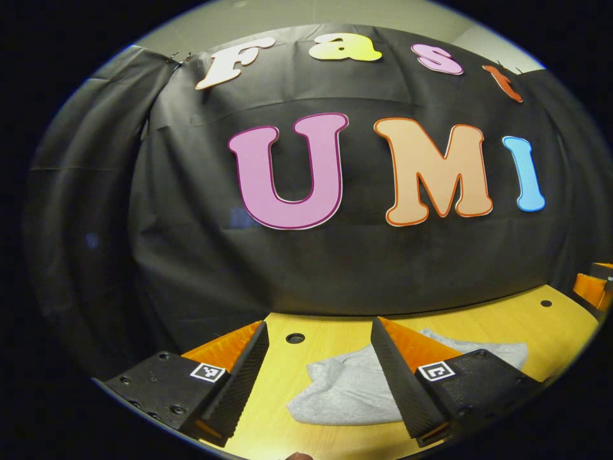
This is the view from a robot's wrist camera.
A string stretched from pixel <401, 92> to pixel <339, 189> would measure 38.8 centimeters.
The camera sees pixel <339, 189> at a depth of 44.9 centimeters.
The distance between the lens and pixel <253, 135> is 46.7 centimeters.
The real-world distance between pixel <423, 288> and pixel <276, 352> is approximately 42.9 centimeters.
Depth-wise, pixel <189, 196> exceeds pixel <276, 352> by 9.8 centimeters.
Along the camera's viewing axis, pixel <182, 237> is 53.4 centimeters out.
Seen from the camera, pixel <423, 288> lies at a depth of 46.6 centimeters.
